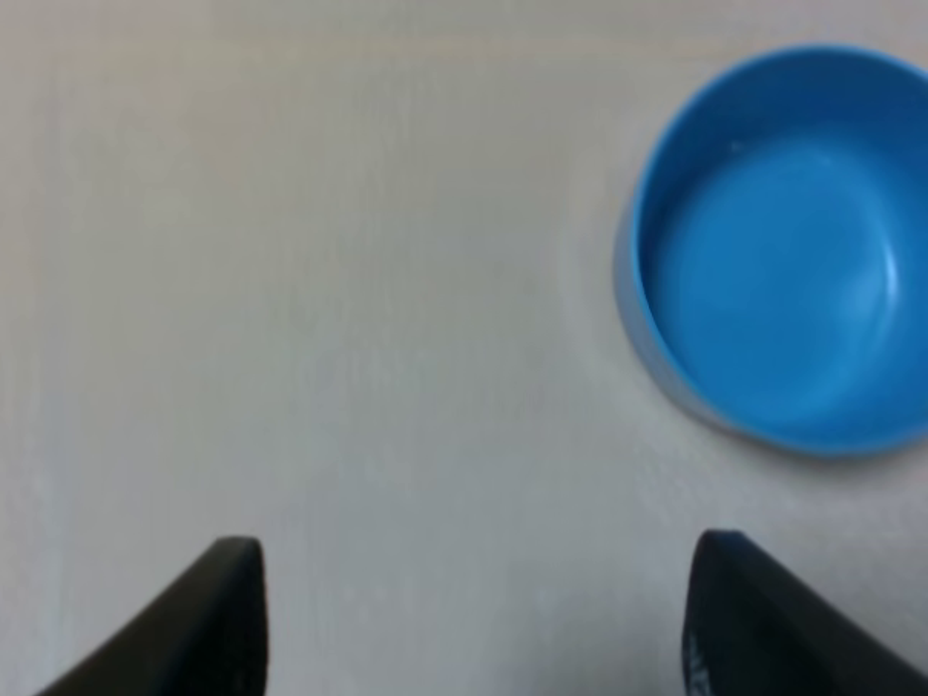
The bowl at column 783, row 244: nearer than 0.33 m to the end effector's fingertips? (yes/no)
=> Yes.
